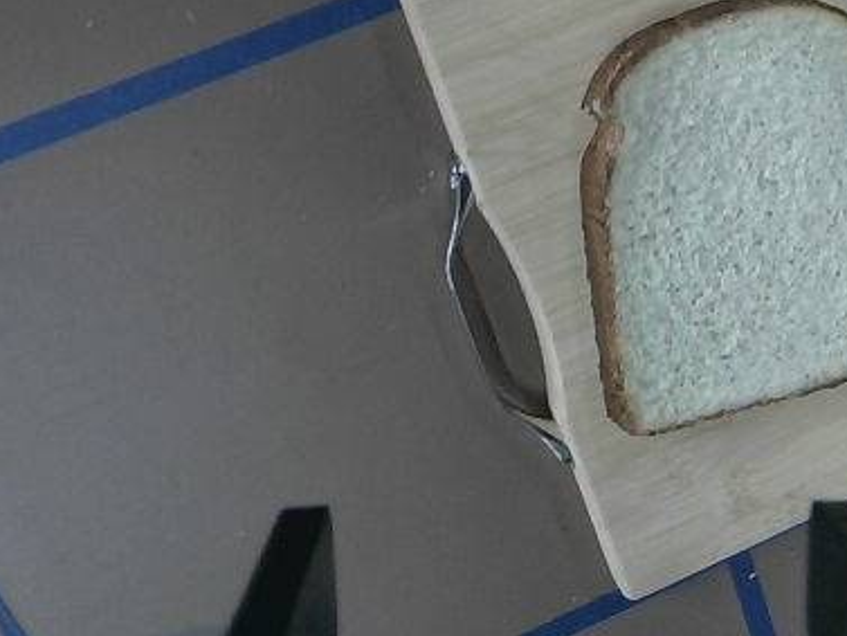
Q: the move, not forward, that aims the claw at the bread? Give it in centimetres.
A: right 6.6 and up 3.9
Q: How deep is the bread relative to the fingertips, in the gripper's pointing direction? Give it in centimetres. Number only.
A: 17.6
